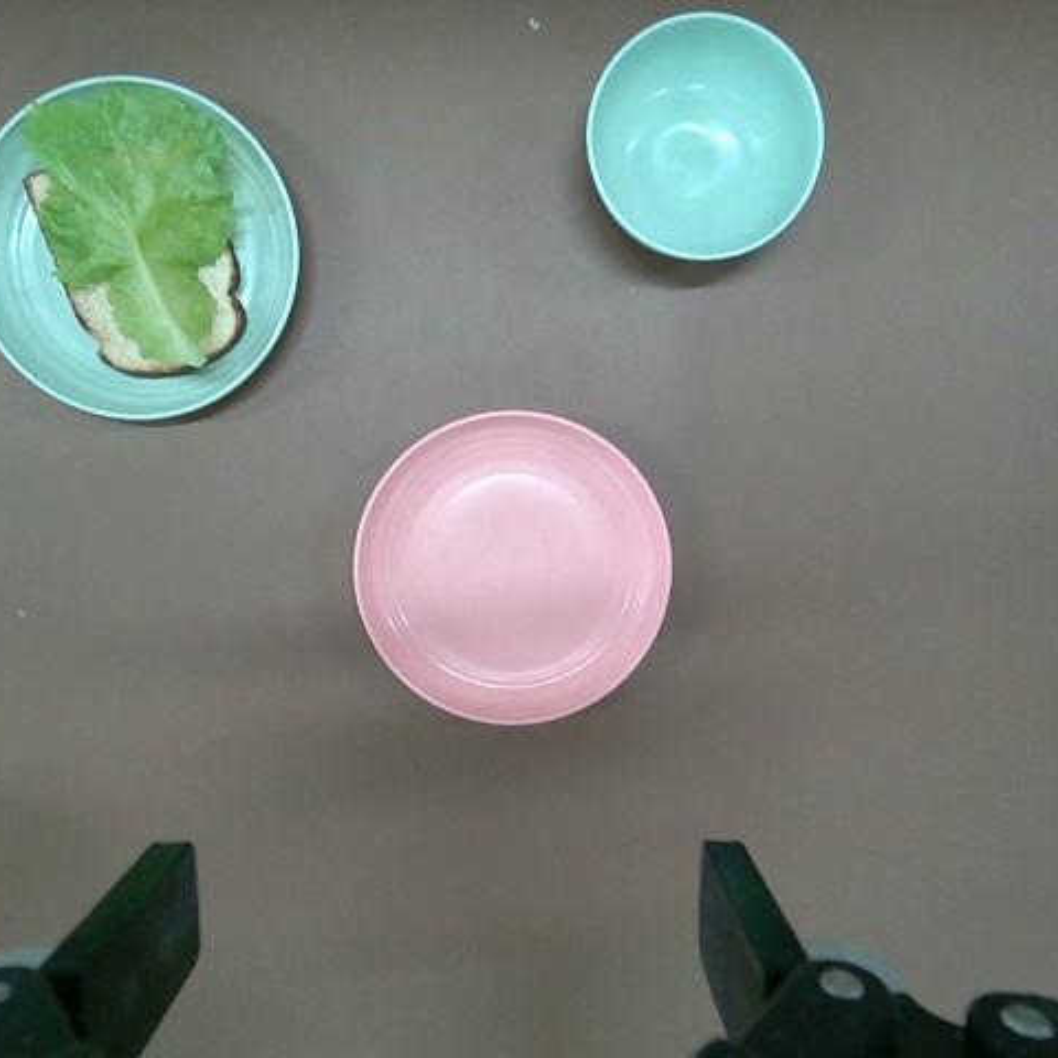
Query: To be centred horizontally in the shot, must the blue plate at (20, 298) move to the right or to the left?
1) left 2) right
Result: 2)
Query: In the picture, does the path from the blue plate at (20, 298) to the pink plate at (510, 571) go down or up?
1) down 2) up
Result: 1)
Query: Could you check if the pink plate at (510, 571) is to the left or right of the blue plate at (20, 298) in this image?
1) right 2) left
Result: 1)
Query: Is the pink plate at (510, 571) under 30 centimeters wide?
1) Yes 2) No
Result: 1)
